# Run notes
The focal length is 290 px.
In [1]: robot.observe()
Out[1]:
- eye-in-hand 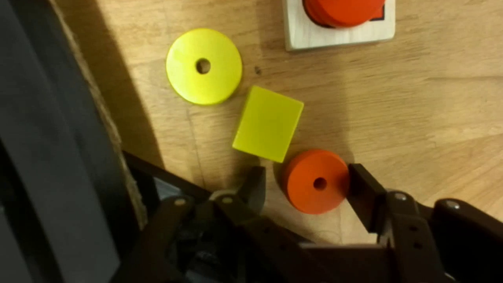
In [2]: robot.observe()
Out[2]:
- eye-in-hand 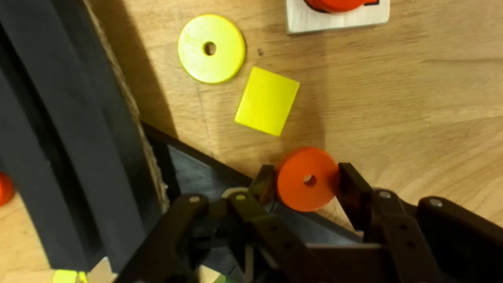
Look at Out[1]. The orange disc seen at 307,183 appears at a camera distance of 154 millimeters.
